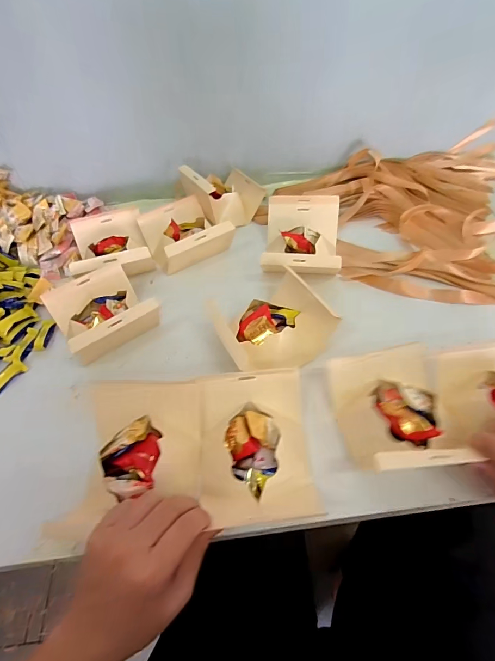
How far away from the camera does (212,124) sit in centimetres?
75.2

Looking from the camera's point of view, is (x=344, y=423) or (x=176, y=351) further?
(x=176, y=351)

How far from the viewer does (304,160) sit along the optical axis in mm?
804

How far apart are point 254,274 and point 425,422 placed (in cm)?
37.3

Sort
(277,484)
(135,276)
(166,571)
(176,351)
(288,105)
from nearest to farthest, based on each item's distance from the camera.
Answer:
(166,571) < (277,484) < (176,351) < (135,276) < (288,105)

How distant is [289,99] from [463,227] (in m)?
0.42

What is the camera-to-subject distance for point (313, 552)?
2.753ft

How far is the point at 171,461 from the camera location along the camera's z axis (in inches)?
16.83

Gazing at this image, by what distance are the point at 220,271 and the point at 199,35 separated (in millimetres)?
422

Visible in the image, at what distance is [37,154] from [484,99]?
1.06m

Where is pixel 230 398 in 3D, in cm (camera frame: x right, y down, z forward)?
(-2.1, 8.4, 45.2)

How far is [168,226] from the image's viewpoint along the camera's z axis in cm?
67.5

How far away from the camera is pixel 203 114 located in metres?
0.74

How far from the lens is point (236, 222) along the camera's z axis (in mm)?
735

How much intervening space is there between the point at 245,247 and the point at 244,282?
90 mm

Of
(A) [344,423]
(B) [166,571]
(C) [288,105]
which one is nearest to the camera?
(B) [166,571]

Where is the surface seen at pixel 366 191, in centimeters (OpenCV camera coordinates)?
(23.7, -27.5, 73.2)

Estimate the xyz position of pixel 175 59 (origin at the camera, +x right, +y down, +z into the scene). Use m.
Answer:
(-0.133, -0.499, 0.679)

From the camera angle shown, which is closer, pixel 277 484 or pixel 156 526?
pixel 156 526

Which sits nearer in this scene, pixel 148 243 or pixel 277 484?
pixel 277 484

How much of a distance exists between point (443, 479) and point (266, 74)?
74.8 cm

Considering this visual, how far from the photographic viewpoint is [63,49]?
646 mm

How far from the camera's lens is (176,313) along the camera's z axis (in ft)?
1.92
